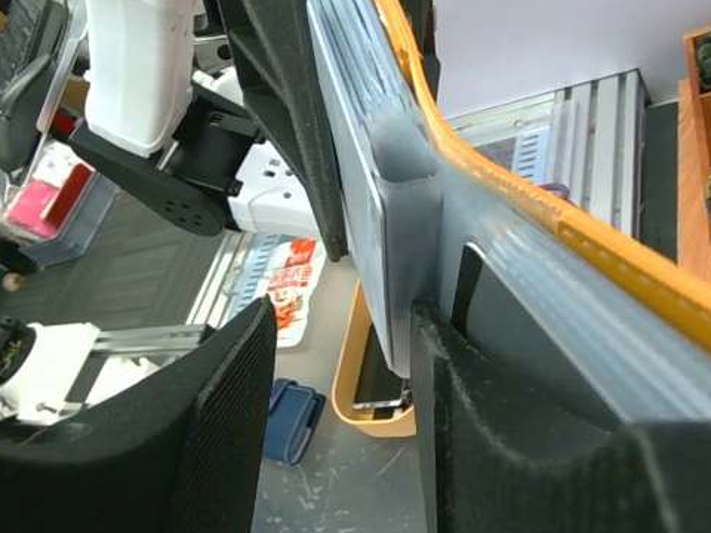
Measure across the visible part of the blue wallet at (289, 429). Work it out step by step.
Real span ≈ 7.3 cm
Edge pixels: (282, 460), (300, 386)
Span in pixels = √((300 - 282)² + (460 - 386)²) = 76 px
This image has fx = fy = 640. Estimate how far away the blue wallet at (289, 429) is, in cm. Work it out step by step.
Distance = focal length · real span / span in pixels = 640 · 7.3 / 76 = 61.5 cm
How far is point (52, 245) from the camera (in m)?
3.40
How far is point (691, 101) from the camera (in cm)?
59.8
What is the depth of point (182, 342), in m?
0.81
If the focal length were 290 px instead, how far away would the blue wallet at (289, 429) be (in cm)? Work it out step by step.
Distance = focal length · real span / span in pixels = 290 · 7.3 / 76 = 27.9 cm
